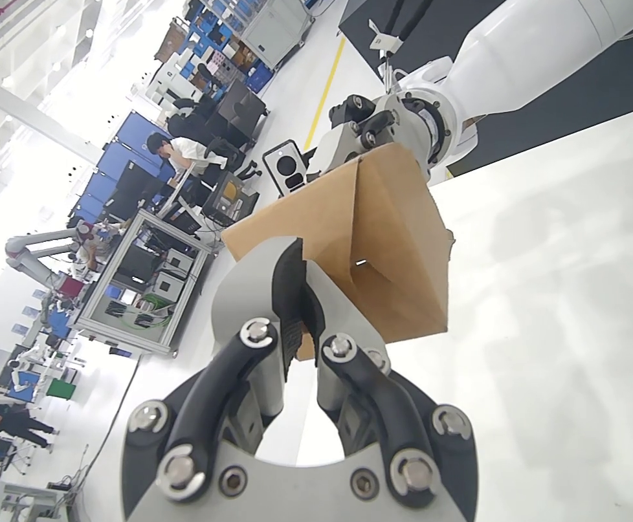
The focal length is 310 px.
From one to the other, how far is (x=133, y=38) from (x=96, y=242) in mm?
6342

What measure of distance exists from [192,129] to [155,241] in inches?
57.58

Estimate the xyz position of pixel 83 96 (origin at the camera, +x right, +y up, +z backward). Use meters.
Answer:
(-5.219, 3.721, -6.430)

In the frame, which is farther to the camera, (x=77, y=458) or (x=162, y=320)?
(x=77, y=458)

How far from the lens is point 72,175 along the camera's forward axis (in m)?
6.548

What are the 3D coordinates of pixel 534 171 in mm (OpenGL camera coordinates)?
(354, 146, -510)

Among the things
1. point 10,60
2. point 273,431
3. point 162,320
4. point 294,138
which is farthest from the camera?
point 10,60

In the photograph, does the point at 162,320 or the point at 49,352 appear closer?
the point at 162,320

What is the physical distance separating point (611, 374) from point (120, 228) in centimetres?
370.8

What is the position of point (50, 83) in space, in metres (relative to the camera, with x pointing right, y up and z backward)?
(-5.991, 4.015, -6.300)

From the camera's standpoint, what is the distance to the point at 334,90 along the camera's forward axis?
3201 millimetres

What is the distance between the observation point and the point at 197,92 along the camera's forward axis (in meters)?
4.291

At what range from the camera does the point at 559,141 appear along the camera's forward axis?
0.499 metres

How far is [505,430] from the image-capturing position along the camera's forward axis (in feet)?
1.243

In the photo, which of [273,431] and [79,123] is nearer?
[273,431]

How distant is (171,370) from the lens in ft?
9.139

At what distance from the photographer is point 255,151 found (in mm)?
4220

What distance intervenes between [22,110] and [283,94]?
17.797 feet

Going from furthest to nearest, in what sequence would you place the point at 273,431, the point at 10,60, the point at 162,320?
the point at 10,60, the point at 162,320, the point at 273,431

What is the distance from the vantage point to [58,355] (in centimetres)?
610.5

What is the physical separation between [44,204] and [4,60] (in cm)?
305.1

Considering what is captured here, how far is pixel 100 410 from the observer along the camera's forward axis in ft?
12.424

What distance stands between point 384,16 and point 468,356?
933mm
